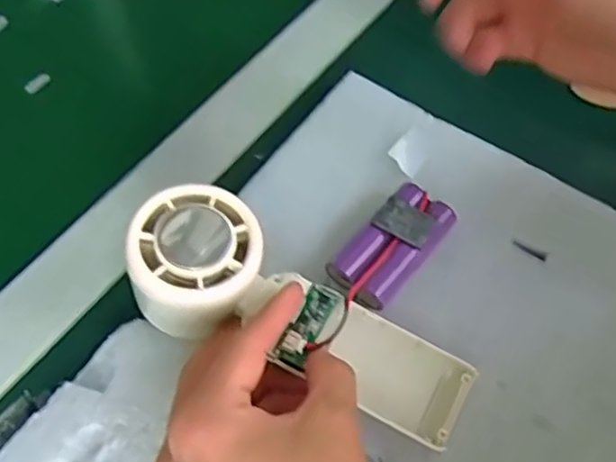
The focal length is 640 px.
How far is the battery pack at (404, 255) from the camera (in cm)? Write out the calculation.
Opposite edges: (441, 200), (354, 299)
Physical size ≈ 6.8 cm
Apparent size = √((441 − 354)² + (299 − 200)²) = 132 px
Depth = focal length × physical size / apparent size = 640 × 6.8 / 132 = 33.0 cm
